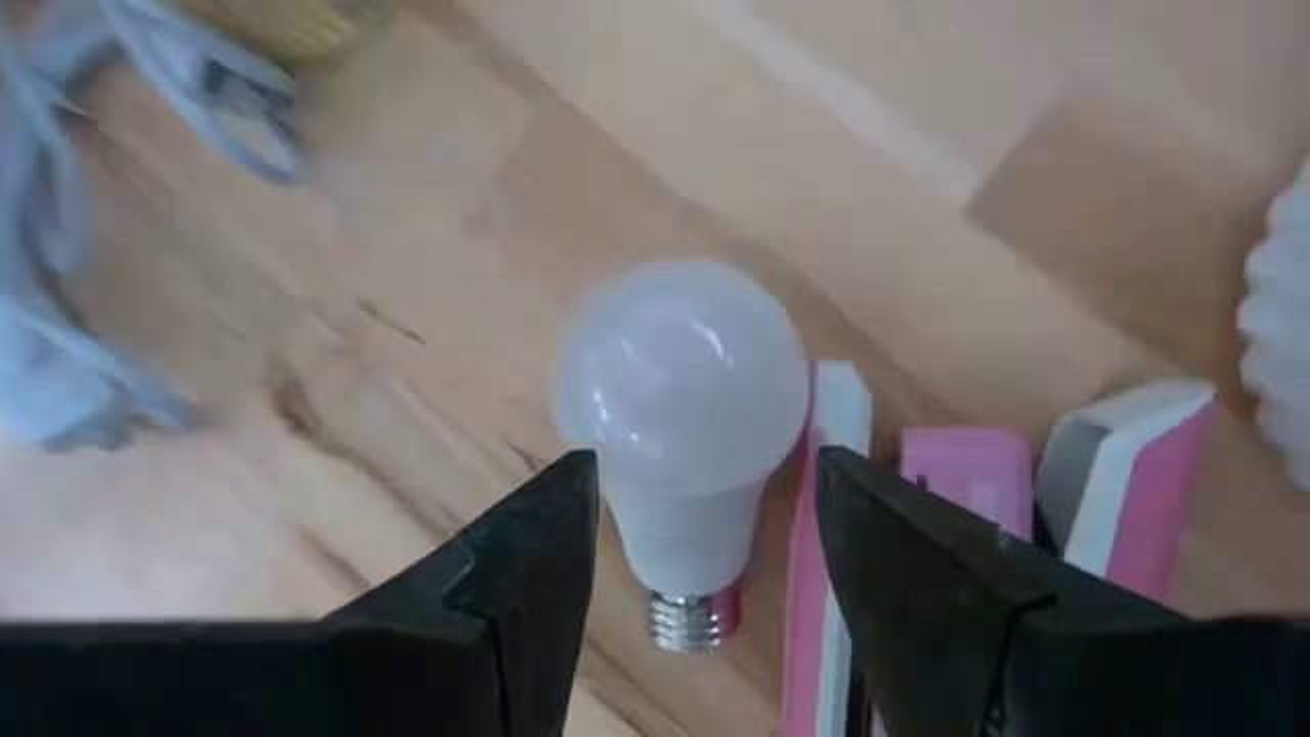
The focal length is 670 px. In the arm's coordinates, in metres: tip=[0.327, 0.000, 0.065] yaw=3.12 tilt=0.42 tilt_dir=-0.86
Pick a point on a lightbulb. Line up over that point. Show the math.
Lightbulb: at (684, 369)
Spot straight below the gripper: (740, 458)
Offset right in the picture: about -0.010 m
Offset up in the picture: about 0.018 m
Picture right, in the arm's axes = (cos(yaw), sin(yaw)) = (cos(3.12), sin(3.12)) = (-1.000, 0.022)
Picture up, in the arm's axes = (-sin(yaw), cos(yaw)) = (-0.022, -1.000)
Move = offset right * picture right + offset up * picture up = -0.010 * (-1.000, 0.022) + 0.018 * (-0.022, -1.000) = (0.010, -0.018) m
Target = tip + move = (0.327, 0.000) + (0.010, -0.018) = (0.337, -0.018) m
Length of the move = sqrt(0.010^2 + (-0.018)^2) = 0.021 m
Already lined up (within 0.02 m)? 0.021 >= 0.02, so no
